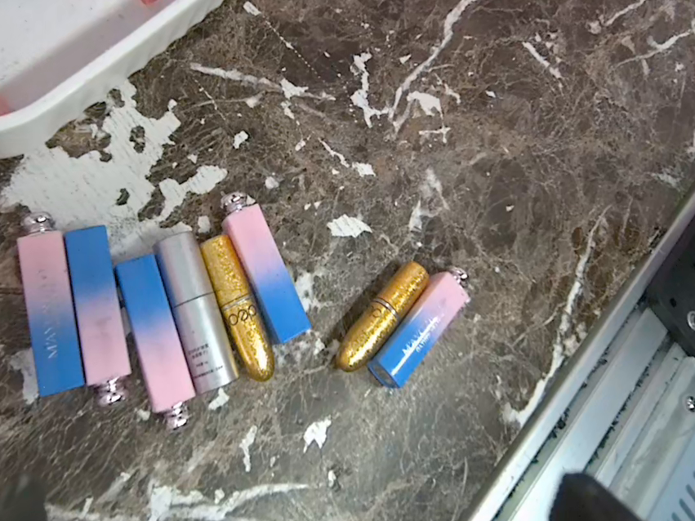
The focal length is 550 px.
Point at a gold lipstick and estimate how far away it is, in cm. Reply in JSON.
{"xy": [375, 325], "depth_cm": 30.6}
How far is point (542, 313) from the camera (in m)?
0.363
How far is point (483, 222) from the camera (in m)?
0.368
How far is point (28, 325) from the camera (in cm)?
25.0
